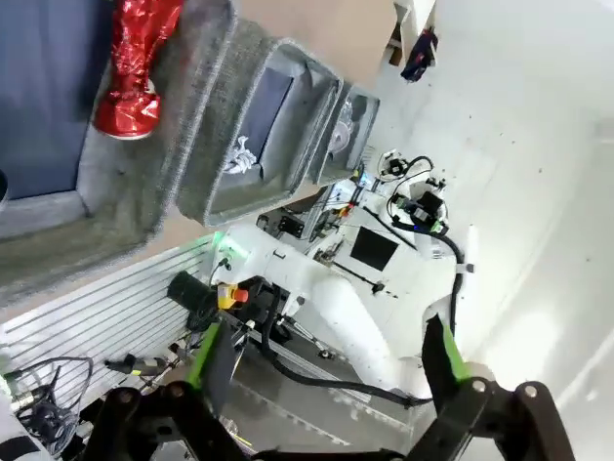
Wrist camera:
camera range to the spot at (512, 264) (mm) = 3185
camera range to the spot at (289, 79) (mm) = 527
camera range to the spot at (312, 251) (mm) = 2154
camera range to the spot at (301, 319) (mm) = 3995
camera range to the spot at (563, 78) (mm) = 2335
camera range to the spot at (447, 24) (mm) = 2743
